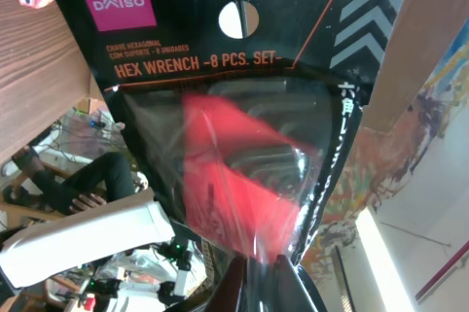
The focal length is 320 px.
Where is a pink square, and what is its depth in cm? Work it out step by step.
Position in the image: (118, 2)
Edge pixels: (90, 7), (152, 7)
Apparent span = 152 - 90 = 62 px
Physical span: about 1.7 cm
Distance = focal length * physical span / apparent span = 320 * 1.7 / 62 = 8.8 cm
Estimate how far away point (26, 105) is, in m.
0.565
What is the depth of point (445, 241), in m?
2.346
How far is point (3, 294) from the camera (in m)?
0.352
